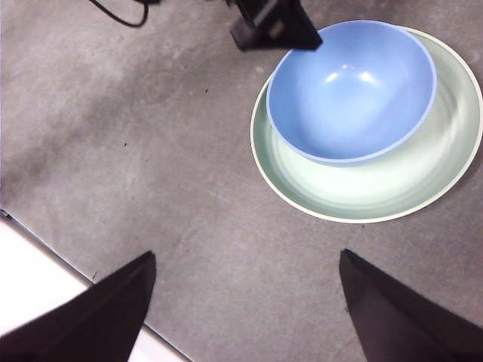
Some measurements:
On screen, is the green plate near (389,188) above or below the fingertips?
Above.
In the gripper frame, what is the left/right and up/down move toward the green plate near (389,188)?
5.0 inches to the right, 1.8 inches down.
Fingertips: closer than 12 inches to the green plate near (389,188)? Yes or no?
Yes.
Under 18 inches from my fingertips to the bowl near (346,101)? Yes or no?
Yes.
